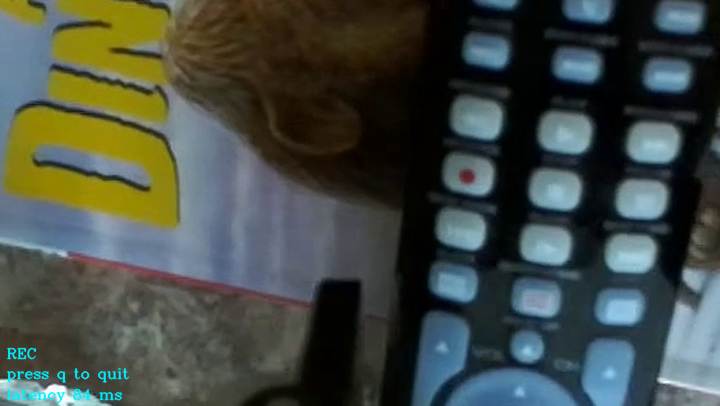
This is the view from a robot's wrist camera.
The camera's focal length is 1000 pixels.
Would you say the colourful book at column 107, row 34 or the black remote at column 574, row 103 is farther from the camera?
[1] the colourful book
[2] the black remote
1
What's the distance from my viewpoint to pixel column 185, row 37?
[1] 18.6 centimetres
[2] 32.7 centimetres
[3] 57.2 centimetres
1
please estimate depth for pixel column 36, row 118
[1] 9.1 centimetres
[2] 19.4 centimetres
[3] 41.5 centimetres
2
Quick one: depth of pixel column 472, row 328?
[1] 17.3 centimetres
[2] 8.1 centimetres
1
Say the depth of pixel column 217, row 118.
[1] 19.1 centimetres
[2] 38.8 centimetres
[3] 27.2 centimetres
1
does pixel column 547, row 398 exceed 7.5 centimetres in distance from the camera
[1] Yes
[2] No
1
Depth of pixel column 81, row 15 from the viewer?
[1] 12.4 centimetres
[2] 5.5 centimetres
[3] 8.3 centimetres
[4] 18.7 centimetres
4
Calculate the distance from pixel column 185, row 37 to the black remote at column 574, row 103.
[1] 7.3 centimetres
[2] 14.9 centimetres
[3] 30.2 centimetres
1
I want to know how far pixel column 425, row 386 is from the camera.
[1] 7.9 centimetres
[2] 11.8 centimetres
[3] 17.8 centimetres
3
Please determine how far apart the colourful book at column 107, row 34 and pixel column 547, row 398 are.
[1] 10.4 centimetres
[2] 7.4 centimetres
1
